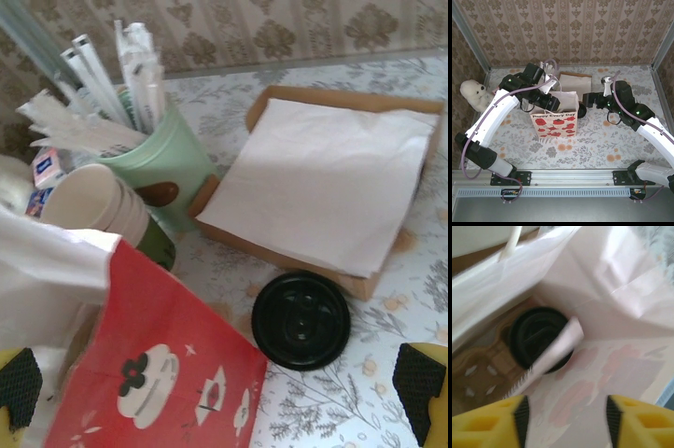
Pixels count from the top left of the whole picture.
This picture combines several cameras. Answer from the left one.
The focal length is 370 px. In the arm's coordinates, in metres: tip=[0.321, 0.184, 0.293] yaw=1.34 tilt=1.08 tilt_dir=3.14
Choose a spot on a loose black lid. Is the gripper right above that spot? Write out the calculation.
Loose black lid: at (300, 319)
Spot straight below the gripper: (346, 432)
Gap right in the picture ≈ -0.020 m
Gap up in the picture ≈ 0.094 m
Picture right, in the arm's axes = (cos(yaw), sin(yaw)) = (cos(1.34), sin(1.34)) = (0.229, 0.973)
Picture up, in the arm's axes = (-sin(yaw), cos(yaw)) = (-0.973, 0.229)
Move = gap right × picture right + gap up × picture up = -0.020 × (0.229, 0.973) + 0.094 × (-0.973, 0.229) = (-0.096, 0.002) m
Target = tip + move = (0.321, 0.184) + (-0.096, 0.002) = (0.225, 0.186) m
Length of the move = √((-0.096)² + 0.002²) = 0.096 m
Lined up (within 0.02 m)? 0.096 ≥ 0.02, so no
